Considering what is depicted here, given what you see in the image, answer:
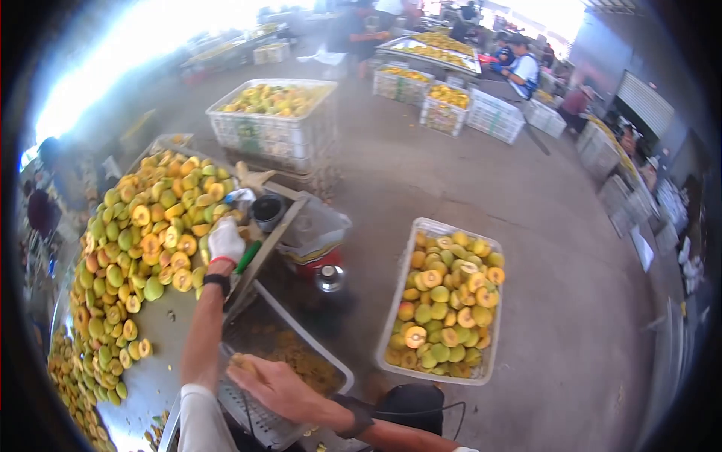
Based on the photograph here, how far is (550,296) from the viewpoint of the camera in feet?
4.198

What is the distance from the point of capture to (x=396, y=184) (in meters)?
1.455

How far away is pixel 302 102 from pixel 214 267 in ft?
2.390

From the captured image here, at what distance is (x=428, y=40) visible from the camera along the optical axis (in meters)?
3.103

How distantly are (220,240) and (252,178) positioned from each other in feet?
0.919

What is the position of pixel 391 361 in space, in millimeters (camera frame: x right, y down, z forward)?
(74, 409, 622)

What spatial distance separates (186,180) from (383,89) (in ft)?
6.171

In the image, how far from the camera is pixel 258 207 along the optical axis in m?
0.576

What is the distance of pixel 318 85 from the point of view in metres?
0.887

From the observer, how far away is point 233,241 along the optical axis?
0.459 m

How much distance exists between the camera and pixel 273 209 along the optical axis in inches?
22.66

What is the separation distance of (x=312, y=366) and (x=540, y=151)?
7.725 feet

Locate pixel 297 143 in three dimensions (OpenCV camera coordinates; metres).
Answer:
(-0.262, -0.313, 0.798)

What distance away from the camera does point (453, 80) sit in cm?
218.8

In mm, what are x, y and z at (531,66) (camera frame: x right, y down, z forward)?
(2049, -2023, 1800)

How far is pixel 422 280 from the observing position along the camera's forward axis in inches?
26.99
